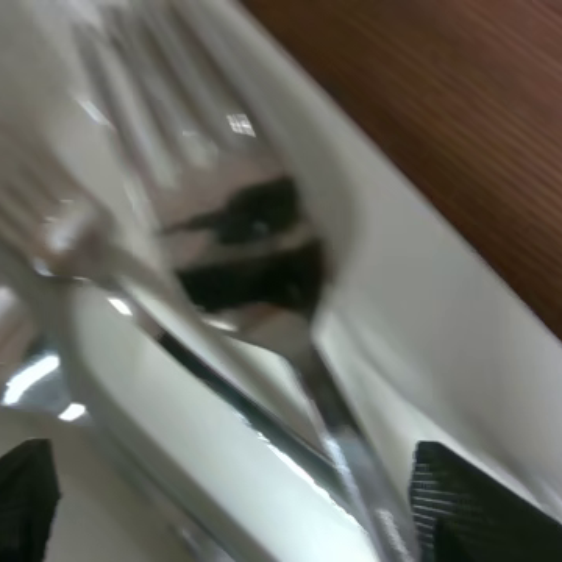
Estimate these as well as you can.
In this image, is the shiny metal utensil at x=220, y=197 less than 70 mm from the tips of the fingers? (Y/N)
Y.
